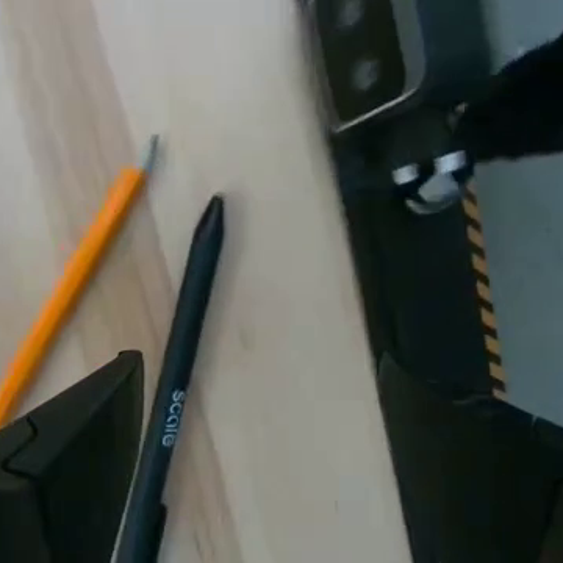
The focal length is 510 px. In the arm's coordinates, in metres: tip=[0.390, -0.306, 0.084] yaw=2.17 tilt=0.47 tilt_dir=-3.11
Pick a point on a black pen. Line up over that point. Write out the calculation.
Black pen: pixel (146, 509)
Where the gripper would land: (204, 351)
Offset right in the picture ≈ -0.019 m
Offset up in the picture ≈ -0.050 m
Picture right, in the arm's axes = (cos(yaw), sin(yaw)) = (cos(2.17), sin(2.17)) = (-0.564, 0.826)
Picture up, in the arm's axes = (-sin(yaw), cos(yaw)) = (-0.826, -0.564)
Move = offset right × picture right + offset up × picture up = -0.019 × (-0.564, 0.826) + (-0.050) × (-0.826, -0.564) = (0.052, 0.013) m
Target = tip + move = (0.390, -0.306) + (0.052, 0.013) = (0.442, -0.293) m
Distance to move = √(0.052² + 0.013²) = 0.054 m
Already lined up (within 0.02 m)? 0.054 ≥ 0.02, so no
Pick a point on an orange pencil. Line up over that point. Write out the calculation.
Orange pencil: pixel (129, 182)
Where the gripper would land: (204, 351)
Offset right in the picture ≈ -0.026 m
Offset up in the picture ≈ 0.053 m
Picture right, in the arm's axes = (cos(yaw), sin(yaw)) = (cos(2.17), sin(2.17)) = (-0.564, 0.826)
Picture up, in the arm's axes = (-sin(yaw), cos(yaw)) = (-0.826, -0.564)
Move = offset right × picture right + offset up × picture up = -0.026 × (-0.564, 0.826) + 0.053 × (-0.826, -0.564) = (-0.029, -0.051) m
Target = tip + move = (0.390, -0.306) + (-0.029, -0.051) = (0.361, -0.357) m
Distance to move = √((-0.029)² + (-0.051)²) = 0.059 m
Already lined up (within 0.02 m)? 0.059 ≥ 0.02, so no
